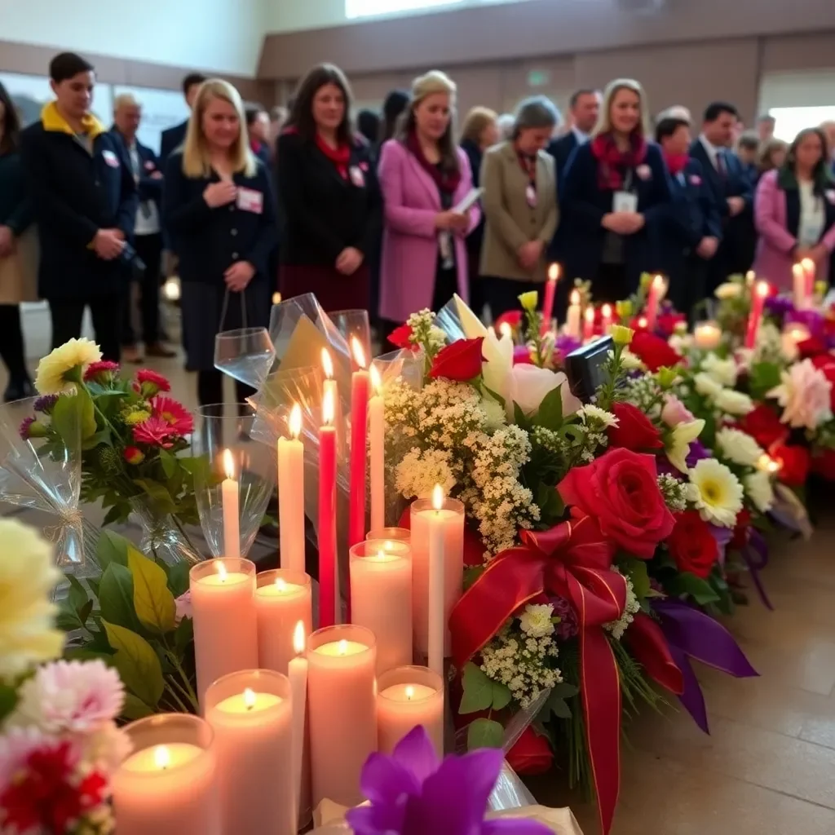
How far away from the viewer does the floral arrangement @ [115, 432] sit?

Approximately 1.91 m.

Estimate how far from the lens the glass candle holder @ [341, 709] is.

It's 1.53 m away.

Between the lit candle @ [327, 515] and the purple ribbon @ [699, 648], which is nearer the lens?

The lit candle is nearer the lens.

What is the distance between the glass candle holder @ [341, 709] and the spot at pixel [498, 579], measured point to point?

roughly 0.32 m

